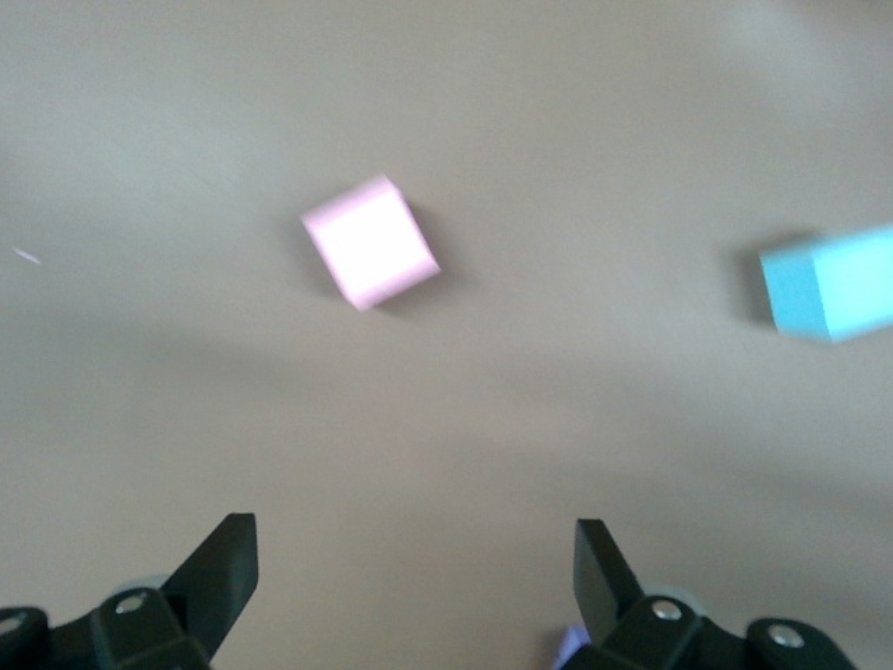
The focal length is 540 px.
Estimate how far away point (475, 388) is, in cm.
42.1
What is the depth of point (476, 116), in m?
0.398
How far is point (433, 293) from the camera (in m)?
0.410
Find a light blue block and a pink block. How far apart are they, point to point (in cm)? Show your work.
Light blue block: pixel (829, 286), depth ~ 35.1 cm
Pink block: pixel (364, 231), depth ~ 33.9 cm
Offset across the image ~ 30.4 cm
Depth offset = 35.1 - 33.9 = 1.2 cm
Total distance = sqrt(offset across the image**2 + depth offset**2) = sqrt(30.4**2 + 1.2**2) = 30.4 cm
